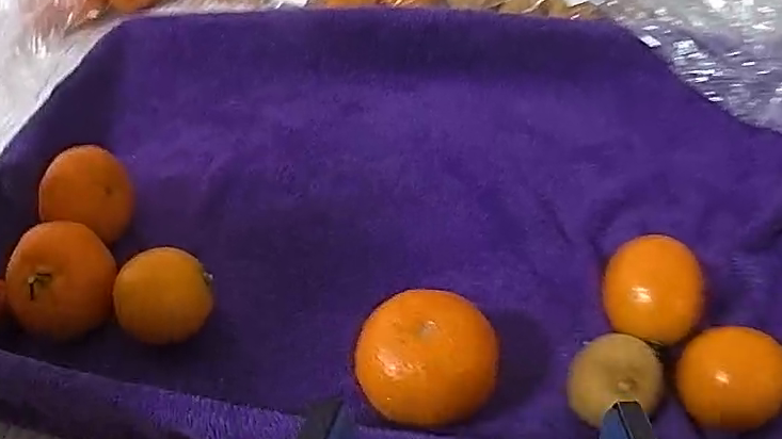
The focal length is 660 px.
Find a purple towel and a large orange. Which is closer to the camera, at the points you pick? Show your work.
Purple towel: pixel (336, 163), depth: about 26.7 cm
Large orange: pixel (425, 360), depth: about 17.5 cm
Comparison: 17.5 < 26.7
Closer to the camera: large orange
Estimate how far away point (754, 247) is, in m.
0.218
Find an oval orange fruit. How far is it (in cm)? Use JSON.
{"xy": [733, 374], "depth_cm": 17.2}
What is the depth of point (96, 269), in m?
0.198
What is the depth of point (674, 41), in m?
0.267
